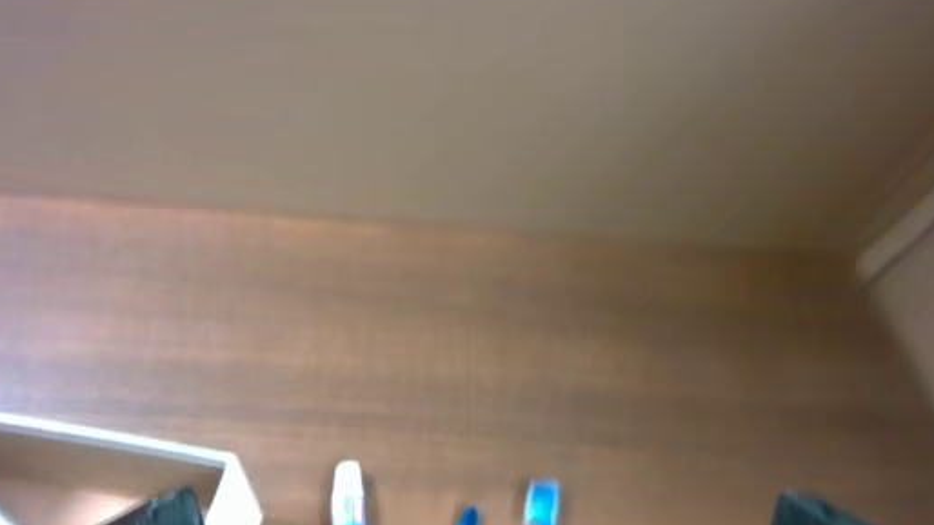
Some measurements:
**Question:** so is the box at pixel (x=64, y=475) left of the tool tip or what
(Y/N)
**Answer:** Y

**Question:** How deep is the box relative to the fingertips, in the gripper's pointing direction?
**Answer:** Measured along the approach axis, the fingertips are short of the box by 23.2 centimetres.

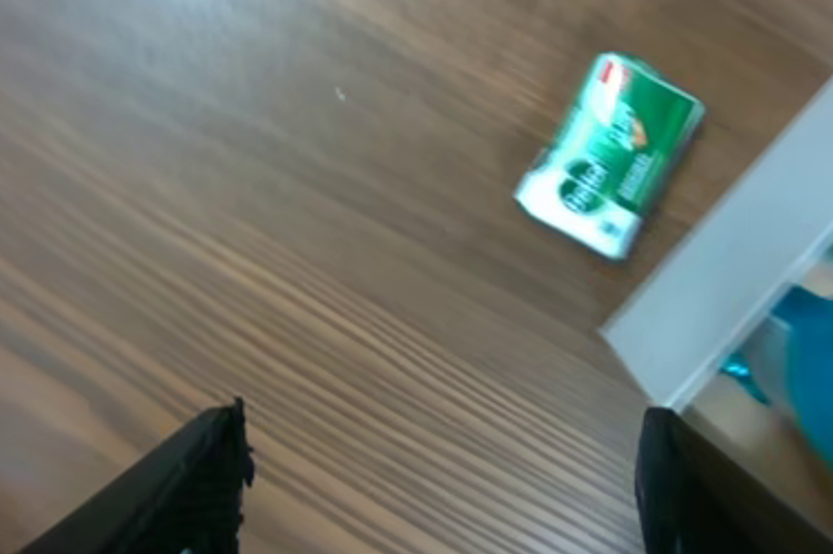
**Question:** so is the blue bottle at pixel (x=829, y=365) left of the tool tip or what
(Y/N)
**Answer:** N

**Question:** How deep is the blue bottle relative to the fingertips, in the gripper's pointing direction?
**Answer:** Measured along the approach axis, the fingertips are short of the blue bottle by 14.4 centimetres.

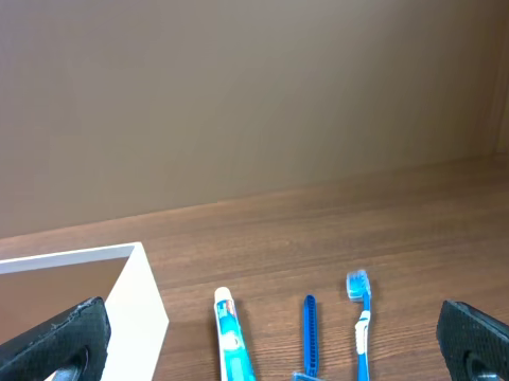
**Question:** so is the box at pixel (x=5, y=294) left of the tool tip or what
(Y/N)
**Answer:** Y

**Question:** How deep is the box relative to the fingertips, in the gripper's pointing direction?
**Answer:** Measured along the approach axis, the fingertips are short of the box by 18.3 centimetres.

